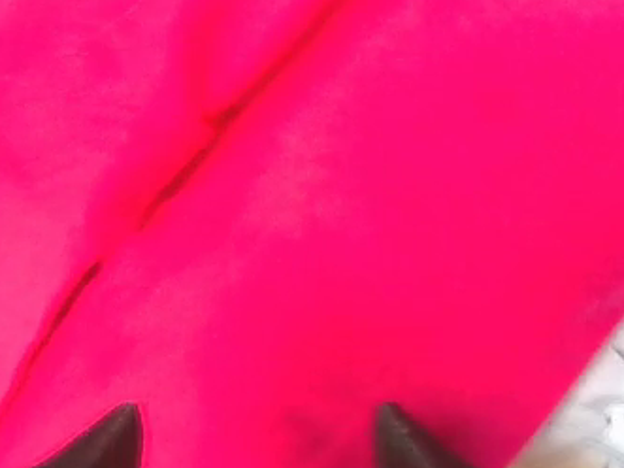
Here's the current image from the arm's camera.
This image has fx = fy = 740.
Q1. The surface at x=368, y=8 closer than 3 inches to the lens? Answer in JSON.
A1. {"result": false}

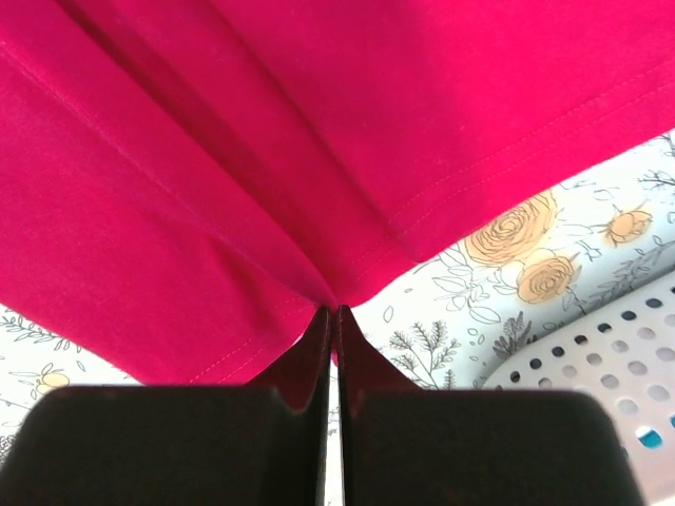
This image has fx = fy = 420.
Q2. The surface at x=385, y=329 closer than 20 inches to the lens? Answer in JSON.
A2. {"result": true}

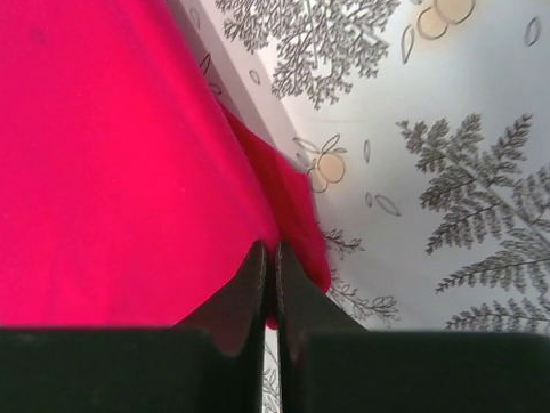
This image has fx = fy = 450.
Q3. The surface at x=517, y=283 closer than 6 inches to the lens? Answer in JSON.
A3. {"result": true}

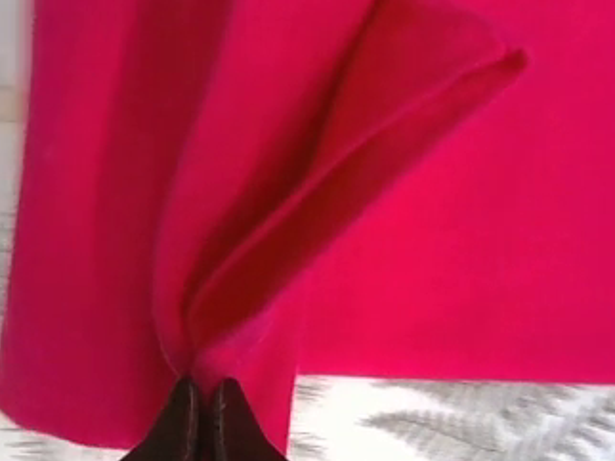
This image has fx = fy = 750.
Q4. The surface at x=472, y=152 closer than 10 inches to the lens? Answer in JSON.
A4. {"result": true}

